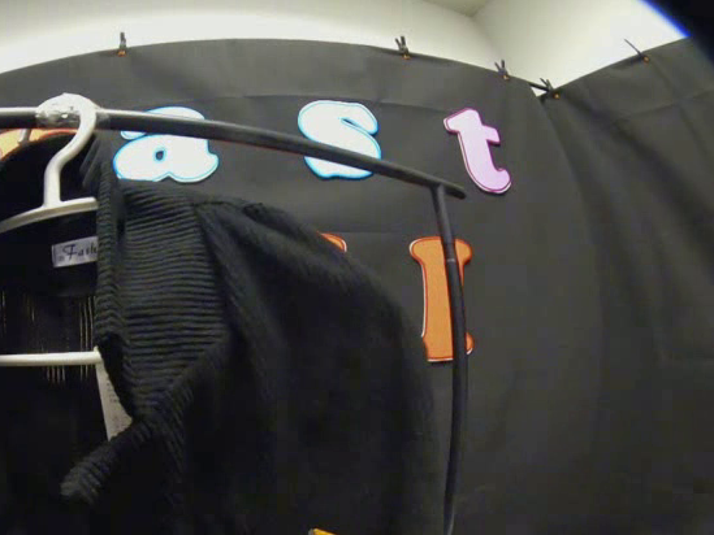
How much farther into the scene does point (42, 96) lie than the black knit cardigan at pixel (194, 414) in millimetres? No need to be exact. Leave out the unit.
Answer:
661
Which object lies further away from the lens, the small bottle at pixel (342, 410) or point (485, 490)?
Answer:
not in this picture
